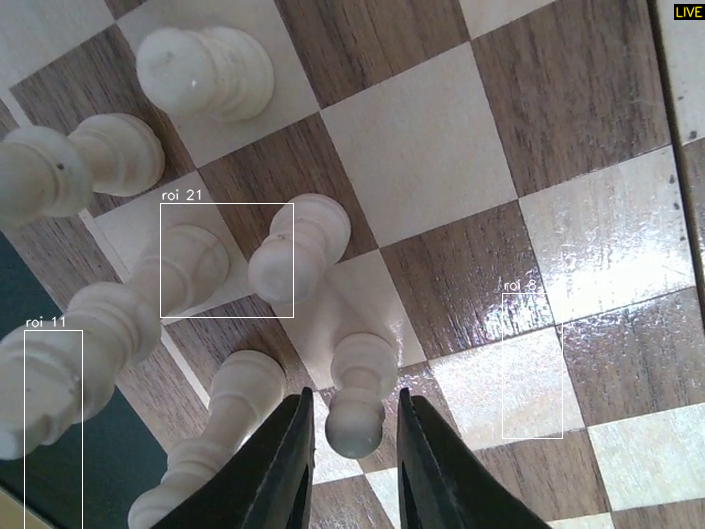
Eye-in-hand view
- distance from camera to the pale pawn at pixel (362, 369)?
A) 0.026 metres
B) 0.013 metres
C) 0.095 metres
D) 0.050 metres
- C
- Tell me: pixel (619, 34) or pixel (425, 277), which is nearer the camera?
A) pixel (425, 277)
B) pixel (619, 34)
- B
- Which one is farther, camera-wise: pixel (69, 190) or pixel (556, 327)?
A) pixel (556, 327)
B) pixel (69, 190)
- A
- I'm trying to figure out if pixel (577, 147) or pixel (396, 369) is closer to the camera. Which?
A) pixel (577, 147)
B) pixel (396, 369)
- A
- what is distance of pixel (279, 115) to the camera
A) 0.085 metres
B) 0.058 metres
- A
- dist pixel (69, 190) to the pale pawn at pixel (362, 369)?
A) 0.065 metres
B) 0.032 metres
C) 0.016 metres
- A
